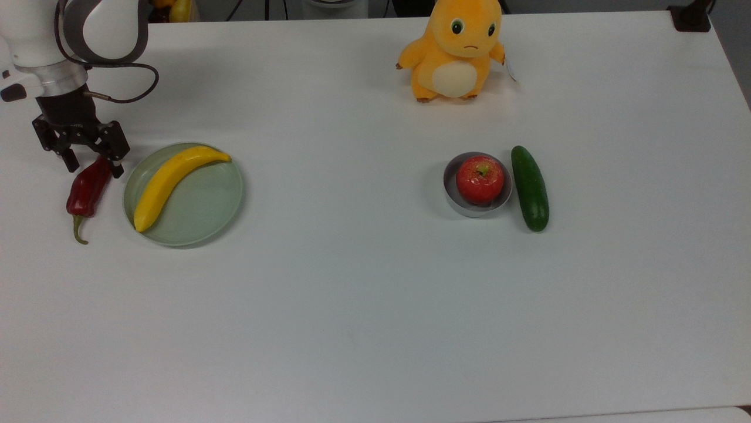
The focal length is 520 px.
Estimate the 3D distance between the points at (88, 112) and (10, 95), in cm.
10.4
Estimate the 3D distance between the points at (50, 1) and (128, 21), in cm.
12.4
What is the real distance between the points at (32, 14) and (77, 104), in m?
0.143
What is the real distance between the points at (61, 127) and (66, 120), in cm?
5.5
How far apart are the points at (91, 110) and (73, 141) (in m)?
0.076
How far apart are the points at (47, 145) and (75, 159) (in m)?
0.051
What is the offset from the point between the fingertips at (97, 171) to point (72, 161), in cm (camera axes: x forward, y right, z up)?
-0.6, -3.9, 1.6
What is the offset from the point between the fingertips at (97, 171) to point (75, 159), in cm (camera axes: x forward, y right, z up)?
0.2, -3.8, 2.1
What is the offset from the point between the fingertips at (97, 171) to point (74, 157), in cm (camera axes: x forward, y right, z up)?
-0.4, -3.8, 2.4
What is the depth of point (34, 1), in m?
0.687
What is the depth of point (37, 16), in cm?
69.7
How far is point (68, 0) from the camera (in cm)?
68.5
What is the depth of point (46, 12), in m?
0.703
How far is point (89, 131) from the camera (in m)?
0.837
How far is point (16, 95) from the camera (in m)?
0.745
